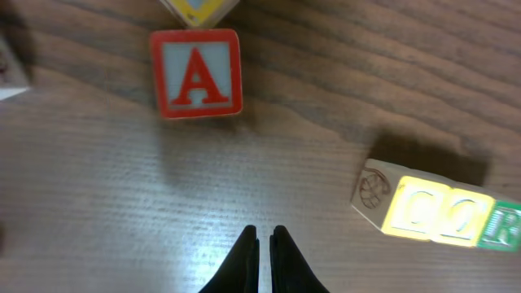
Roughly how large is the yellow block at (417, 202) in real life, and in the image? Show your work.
Actual span ≈ 3.0 cm
Edges: (404, 236), (427, 180)
Span in the image = √((427 − 404)² + (236 − 180)²) = 61 px
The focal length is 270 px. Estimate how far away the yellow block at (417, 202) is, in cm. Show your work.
Distance from the camera = focal length × actual span / span in the image = 270 × 3.0 / 61 = 13.3 cm
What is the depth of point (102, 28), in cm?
11.0
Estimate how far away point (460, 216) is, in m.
0.13
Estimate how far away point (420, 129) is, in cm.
15.3
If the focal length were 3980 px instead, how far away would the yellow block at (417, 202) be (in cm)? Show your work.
Distance from the camera = focal length × actual span / span in the image = 3980 × 3.0 / 61 = 195.7 cm
